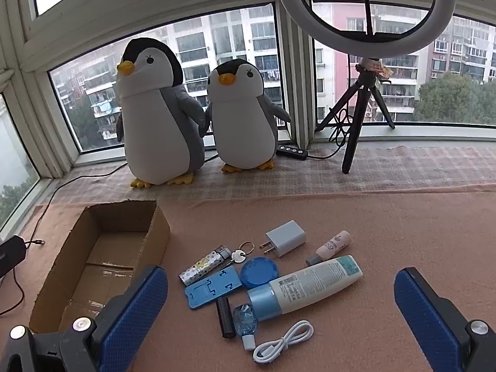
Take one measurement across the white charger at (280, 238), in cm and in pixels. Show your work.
Real size ≈ 3.8 cm
Edges: (275, 228), (288, 251)
Size in the image = sqrt((288 - 275)^2 + (251 - 228)^2) = 26 px
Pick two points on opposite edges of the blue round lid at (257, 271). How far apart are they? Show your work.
Real size ≈ 5.0 cm
Edges: (240, 278), (275, 264)
Size in the image = sqrt((275 - 240)^2 + (278 - 264)^2) = 38 px
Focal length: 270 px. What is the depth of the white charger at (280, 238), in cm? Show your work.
Depth = focal length * real size / size in the image = 270 * 3.8 / 26 = 39.5 cm
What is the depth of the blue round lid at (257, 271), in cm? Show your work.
Depth = focal length * real size / size in the image = 270 * 5.0 / 38 = 35.5 cm
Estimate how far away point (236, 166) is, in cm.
53.2
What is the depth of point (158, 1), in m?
0.368
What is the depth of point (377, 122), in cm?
59.9
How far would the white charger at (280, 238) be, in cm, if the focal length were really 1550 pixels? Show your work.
Depth = focal length * real size / size in the image = 1550 * 3.8 / 26 = 226.5 cm
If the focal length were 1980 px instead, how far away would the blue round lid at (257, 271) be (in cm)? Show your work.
Depth = focal length * real size / size in the image = 1980 * 5.0 / 38 = 260.5 cm
